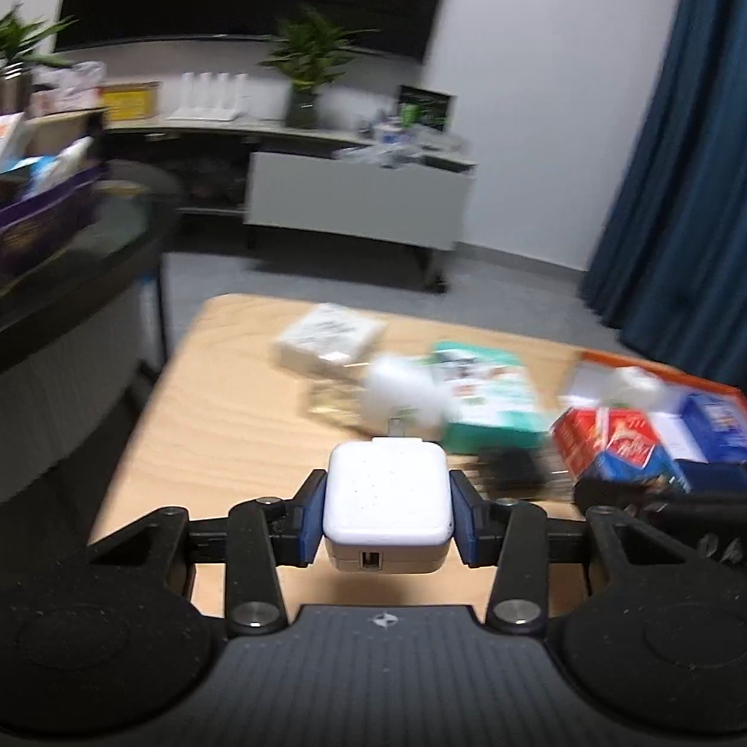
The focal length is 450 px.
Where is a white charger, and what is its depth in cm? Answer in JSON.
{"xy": [388, 497], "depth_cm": 13.1}
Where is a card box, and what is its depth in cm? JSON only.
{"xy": [619, 450], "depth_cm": 17.8}
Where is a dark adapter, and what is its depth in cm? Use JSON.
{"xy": [512, 471], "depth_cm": 26.8}
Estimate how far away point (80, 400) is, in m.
0.38
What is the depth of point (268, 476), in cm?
25.1
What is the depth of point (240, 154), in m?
1.12
